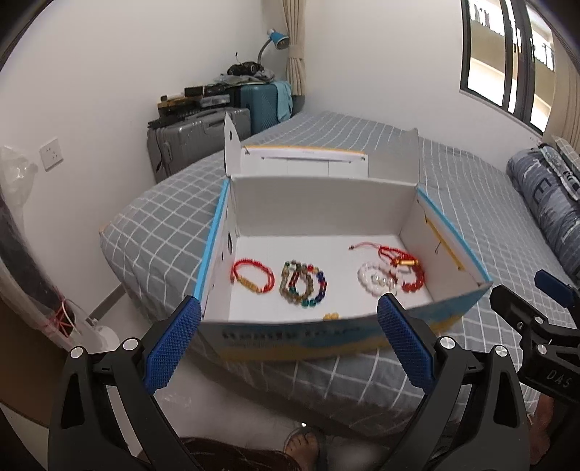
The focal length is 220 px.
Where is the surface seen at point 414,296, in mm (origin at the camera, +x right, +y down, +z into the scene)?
(205, 96, 311)

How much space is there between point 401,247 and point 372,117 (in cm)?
111.0

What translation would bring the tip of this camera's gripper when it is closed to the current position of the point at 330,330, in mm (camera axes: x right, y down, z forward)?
(37, 46, 50)

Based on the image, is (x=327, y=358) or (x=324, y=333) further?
(x=327, y=358)

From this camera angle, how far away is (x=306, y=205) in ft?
1.205

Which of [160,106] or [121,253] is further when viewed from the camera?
[160,106]

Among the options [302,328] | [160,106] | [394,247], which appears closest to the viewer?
[302,328]

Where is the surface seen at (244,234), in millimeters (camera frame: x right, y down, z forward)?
(-79, -6, 395)

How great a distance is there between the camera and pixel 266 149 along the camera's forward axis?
539 millimetres

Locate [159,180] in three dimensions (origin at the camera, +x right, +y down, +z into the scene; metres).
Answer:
(-0.579, -0.256, 0.859)

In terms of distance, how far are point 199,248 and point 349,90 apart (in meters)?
1.295

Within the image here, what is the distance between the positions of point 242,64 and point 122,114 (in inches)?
26.36

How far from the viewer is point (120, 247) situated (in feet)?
1.258

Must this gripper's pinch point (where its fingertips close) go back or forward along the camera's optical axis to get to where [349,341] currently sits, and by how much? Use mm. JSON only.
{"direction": "forward", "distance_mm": 79}

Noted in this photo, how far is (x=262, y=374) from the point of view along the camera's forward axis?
28.8 cm

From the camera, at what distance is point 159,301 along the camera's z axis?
0.331m

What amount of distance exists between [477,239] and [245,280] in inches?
23.14

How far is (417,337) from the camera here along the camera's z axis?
0.072m

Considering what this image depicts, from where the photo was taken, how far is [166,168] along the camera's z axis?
0.777m

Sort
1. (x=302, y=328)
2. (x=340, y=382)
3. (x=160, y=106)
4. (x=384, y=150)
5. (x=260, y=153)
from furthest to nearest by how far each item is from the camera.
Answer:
1. (x=160, y=106)
2. (x=260, y=153)
3. (x=384, y=150)
4. (x=340, y=382)
5. (x=302, y=328)

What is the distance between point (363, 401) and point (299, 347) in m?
0.149

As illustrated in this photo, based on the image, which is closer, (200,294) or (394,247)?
(200,294)

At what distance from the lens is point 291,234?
40.5 cm

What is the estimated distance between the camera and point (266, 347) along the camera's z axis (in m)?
0.198

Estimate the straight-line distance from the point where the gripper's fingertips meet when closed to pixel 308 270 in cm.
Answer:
21.4

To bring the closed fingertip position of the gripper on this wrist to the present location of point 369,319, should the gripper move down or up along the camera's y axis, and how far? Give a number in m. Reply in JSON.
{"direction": "down", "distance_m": 0.035}

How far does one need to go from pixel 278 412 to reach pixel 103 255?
948mm
